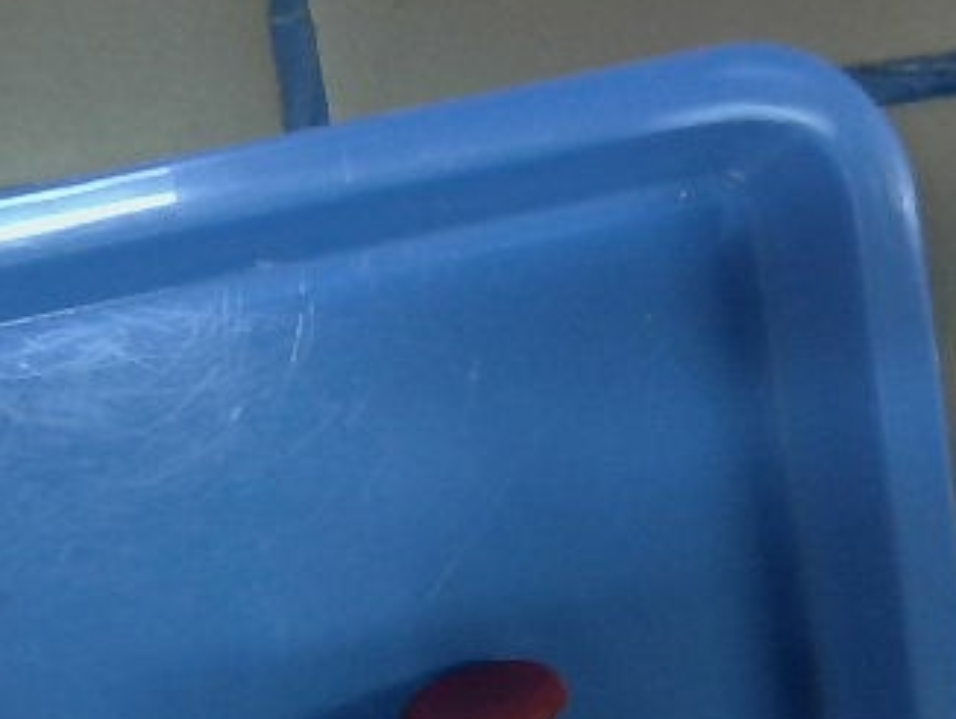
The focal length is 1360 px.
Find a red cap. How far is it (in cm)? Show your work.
Position in the image: (476, 717)
Edge pixels: (403, 714), (555, 714)
Size in pixels = 555 − 403 = 152 px
Physical size ≈ 3.4 cm
Depth = focal length × physical size / size in pixels = 1360 × 3.4 / 152 = 30.4 cm
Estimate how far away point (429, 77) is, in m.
0.294
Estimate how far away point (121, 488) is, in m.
0.306
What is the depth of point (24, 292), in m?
0.284
